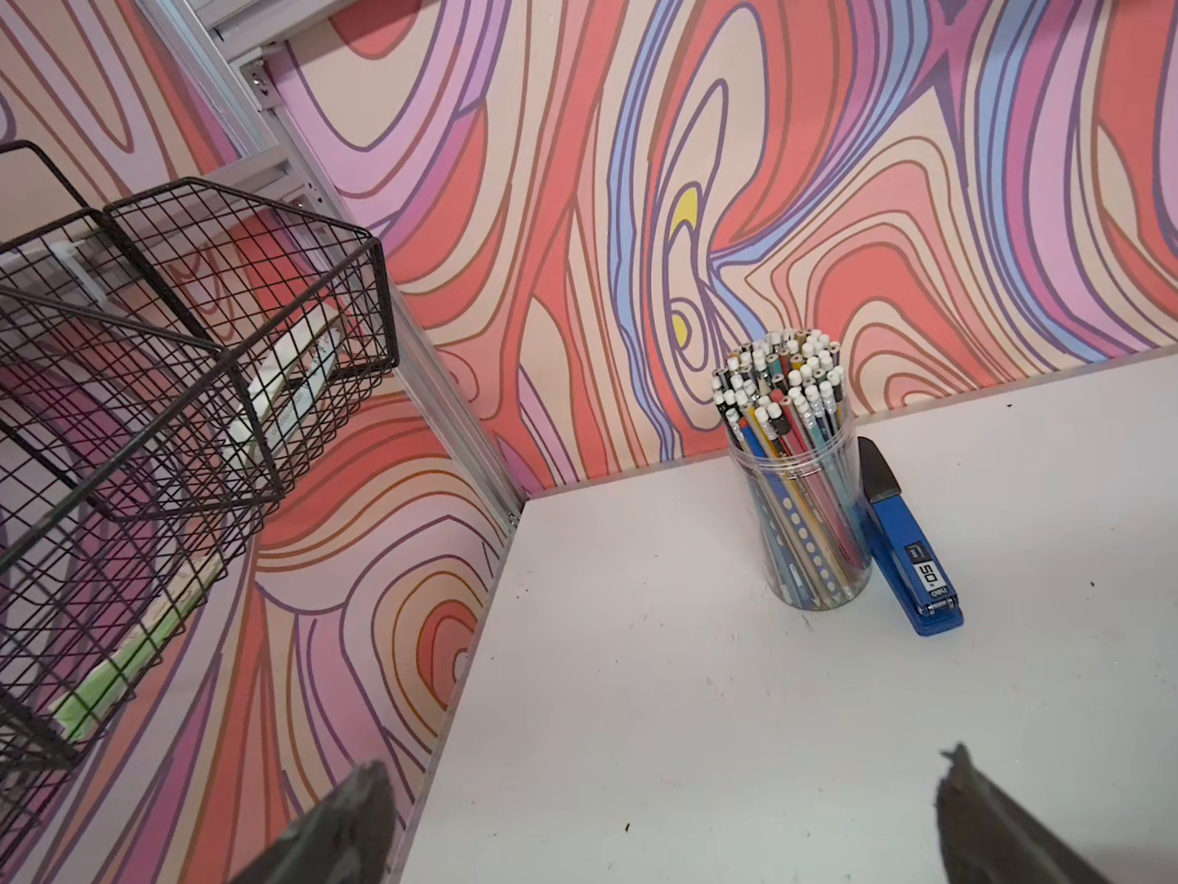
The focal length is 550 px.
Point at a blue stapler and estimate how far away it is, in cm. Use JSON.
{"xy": [902, 549], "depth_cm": 39.5}
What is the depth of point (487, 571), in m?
0.641
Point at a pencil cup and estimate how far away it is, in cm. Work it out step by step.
Position in the image: (804, 488)
Edges: (760, 531), (857, 505)
Apparent size = sqrt((857 - 760)^2 + (531 - 505)^2) = 100 px
Physical size ≈ 6.9 cm
Depth = focal length * physical size / apparent size = 550 * 6.9 / 100 = 38.0 cm
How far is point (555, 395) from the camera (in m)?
0.607
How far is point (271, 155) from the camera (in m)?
0.425
